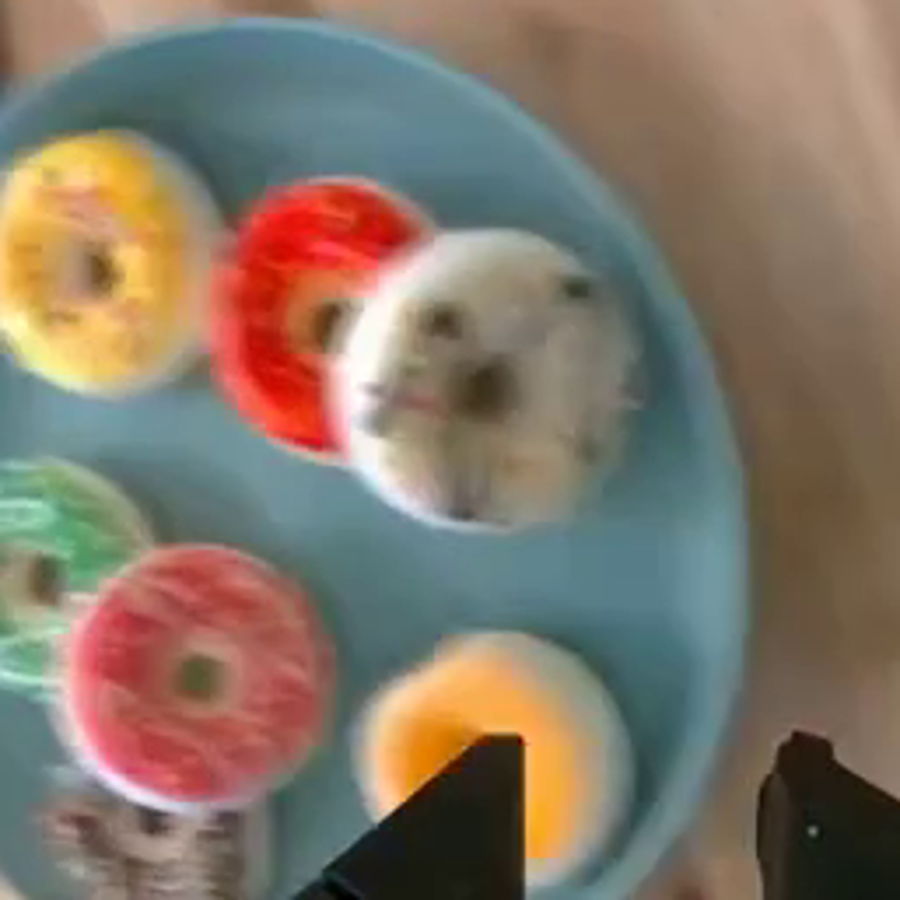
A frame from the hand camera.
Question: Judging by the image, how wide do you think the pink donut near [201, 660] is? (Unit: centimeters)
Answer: 4.7 centimeters.

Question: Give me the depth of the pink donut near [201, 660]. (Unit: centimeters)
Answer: 20.9 centimeters.

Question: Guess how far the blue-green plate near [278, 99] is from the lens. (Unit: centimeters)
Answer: 20.2 centimeters.

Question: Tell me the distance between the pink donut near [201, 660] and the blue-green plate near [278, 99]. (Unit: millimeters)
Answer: 102 millimeters.

